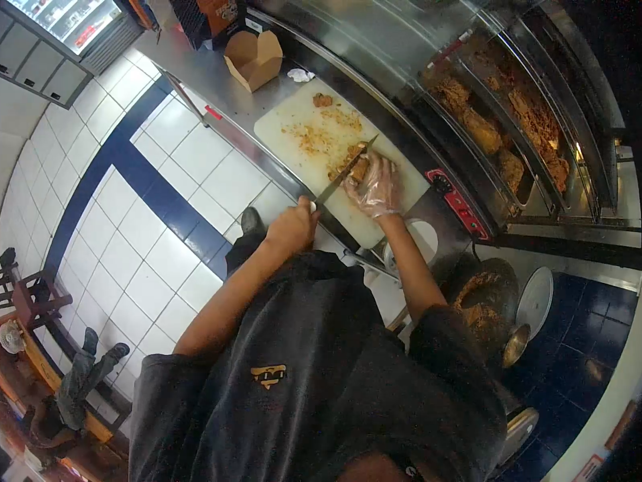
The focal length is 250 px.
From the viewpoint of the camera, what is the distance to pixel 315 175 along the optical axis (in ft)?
1.75

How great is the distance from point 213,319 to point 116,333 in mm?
1658

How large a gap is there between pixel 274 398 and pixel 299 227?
0.966 feet

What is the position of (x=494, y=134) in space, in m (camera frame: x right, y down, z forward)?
(0.346, -0.204, 0.363)

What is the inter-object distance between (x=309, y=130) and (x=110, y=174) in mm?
1447

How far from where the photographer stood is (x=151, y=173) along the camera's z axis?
1.20 metres

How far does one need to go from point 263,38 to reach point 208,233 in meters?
1.09

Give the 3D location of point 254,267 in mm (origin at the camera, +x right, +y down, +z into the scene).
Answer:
(-103, 42, 376)

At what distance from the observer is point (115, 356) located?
1.19 m

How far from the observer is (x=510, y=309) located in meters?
0.61

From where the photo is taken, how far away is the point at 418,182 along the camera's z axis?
0.57 meters

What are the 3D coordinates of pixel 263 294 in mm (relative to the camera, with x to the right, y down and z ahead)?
(-89, 85, 375)

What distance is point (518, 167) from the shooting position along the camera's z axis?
1.242 feet

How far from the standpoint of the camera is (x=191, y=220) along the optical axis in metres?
1.27

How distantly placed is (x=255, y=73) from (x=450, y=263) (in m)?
0.75

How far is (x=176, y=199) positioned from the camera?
4.090 feet

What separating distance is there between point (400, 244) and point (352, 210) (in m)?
0.13

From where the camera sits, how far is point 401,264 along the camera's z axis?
483 mm
